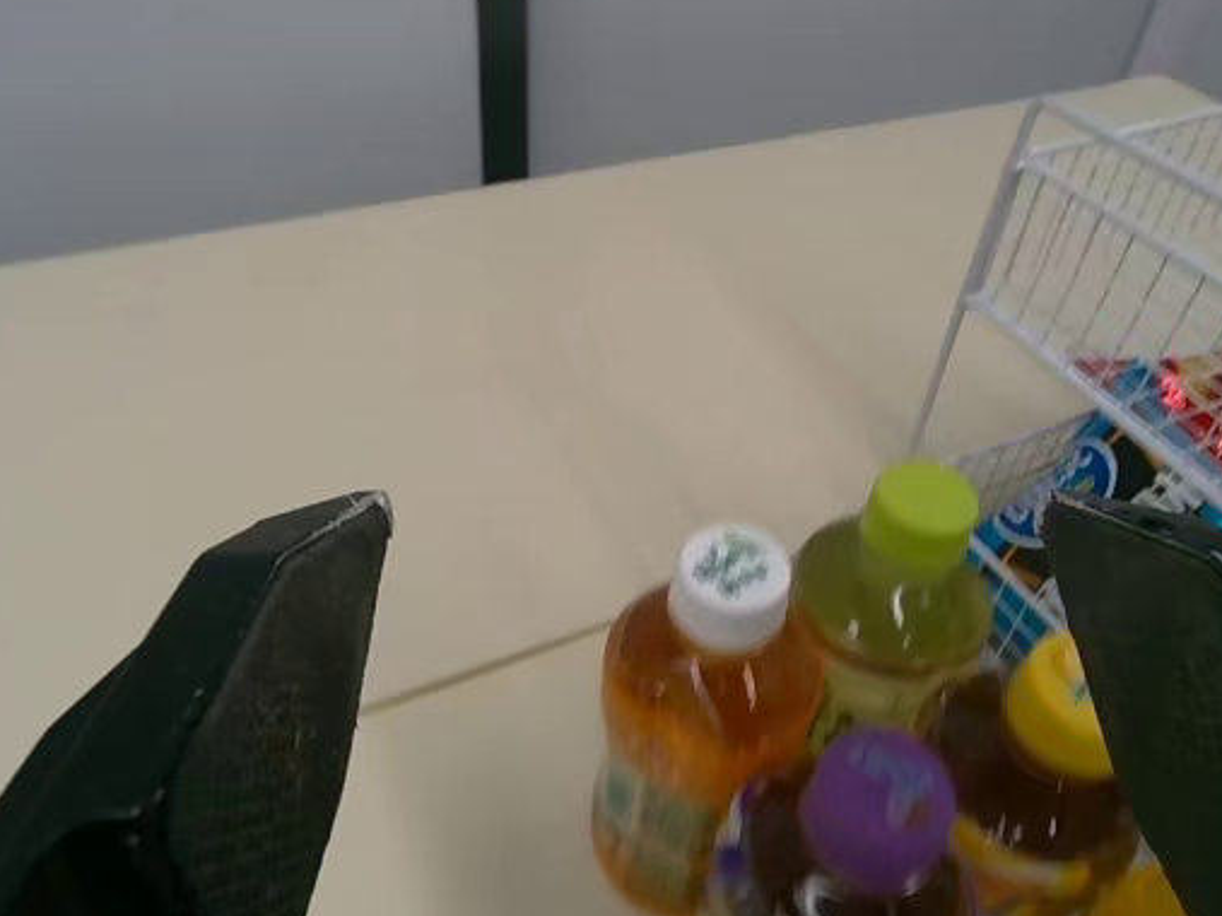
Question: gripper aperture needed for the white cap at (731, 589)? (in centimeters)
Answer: ~2.9cm

